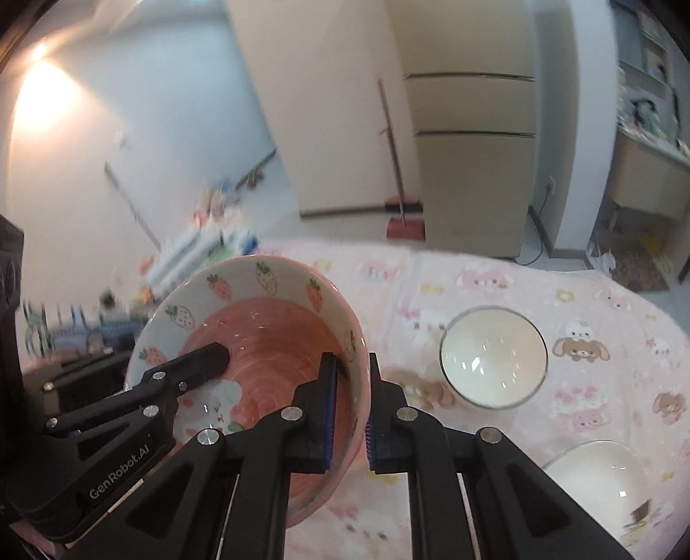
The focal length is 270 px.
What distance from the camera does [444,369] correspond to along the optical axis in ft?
0.78

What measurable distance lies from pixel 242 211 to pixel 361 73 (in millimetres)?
1800

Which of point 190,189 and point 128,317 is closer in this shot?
point 128,317

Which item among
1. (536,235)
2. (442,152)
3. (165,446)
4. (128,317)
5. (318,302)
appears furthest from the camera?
(536,235)

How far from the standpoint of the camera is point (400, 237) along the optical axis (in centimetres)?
158.8

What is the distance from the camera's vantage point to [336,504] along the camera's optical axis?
0.21m

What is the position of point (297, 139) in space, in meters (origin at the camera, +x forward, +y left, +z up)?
(1.564, 0.304, 0.897)

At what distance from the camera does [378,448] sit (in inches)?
2.58

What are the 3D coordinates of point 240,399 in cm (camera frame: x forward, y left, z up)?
(14.0, 6.1, -6.9)

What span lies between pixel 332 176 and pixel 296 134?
0.37 m

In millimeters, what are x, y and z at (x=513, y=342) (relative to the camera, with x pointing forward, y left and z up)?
(253, -184, -67)

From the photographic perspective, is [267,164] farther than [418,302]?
Yes

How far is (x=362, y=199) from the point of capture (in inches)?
69.72

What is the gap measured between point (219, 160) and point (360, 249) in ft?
9.27

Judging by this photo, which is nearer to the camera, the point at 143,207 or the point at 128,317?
the point at 128,317

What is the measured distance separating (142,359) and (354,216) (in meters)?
1.88

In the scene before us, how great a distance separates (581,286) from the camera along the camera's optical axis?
1.012 feet

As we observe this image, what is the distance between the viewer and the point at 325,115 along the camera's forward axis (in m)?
1.39

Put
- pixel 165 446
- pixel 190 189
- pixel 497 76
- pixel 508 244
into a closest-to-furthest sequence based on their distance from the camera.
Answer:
1. pixel 165 446
2. pixel 497 76
3. pixel 508 244
4. pixel 190 189

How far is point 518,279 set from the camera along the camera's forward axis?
0.35 metres

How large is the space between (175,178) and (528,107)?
8.784ft

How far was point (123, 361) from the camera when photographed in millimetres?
114

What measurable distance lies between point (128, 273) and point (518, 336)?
2403 millimetres
